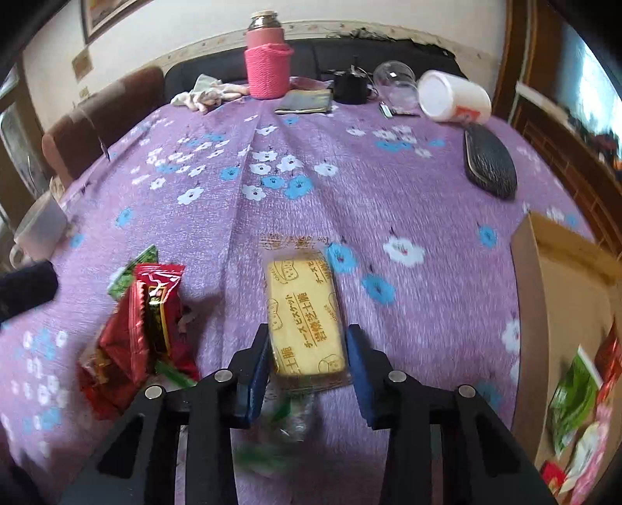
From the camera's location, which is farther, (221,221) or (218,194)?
(218,194)

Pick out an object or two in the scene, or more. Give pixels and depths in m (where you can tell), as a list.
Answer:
- yellow biscuit packet [303,310]: 0.120 m
- cardboard box [563,279]

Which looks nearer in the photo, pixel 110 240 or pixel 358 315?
pixel 358 315

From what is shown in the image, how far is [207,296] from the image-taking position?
14.1 cm

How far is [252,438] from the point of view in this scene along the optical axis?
0.095 metres

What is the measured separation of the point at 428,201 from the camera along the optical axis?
0.179 metres

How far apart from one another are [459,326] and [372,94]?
1.323 ft

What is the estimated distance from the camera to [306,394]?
0.108m

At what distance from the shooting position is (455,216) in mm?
168

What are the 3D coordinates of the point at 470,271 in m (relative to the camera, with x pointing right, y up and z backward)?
(0.116, -0.003, -0.140)

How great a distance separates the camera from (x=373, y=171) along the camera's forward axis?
0.660 ft

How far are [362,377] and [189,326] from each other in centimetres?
10.6

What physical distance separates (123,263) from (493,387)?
0.957 feet

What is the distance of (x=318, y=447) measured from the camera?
0.304 ft

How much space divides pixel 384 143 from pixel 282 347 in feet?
0.789

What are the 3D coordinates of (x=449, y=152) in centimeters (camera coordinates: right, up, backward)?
(17.4, 14.1, -22.9)

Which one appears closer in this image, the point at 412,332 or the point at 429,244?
the point at 412,332

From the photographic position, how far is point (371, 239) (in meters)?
0.158
